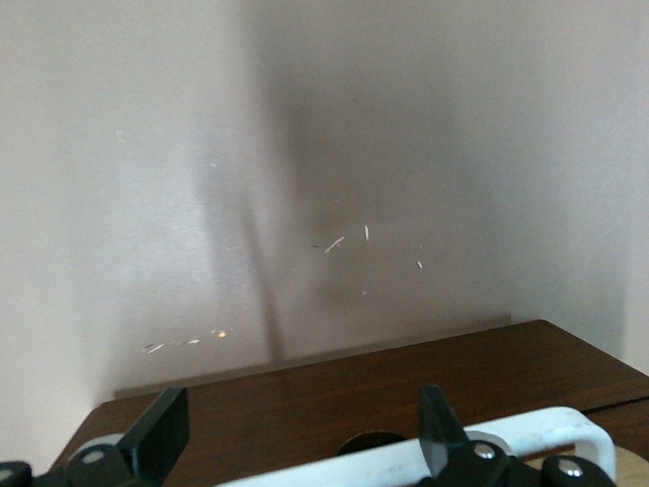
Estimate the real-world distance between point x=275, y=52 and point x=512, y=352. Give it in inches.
Roughly 9.9 in in a straight line.

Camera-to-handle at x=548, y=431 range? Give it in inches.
Around 6.2 in.

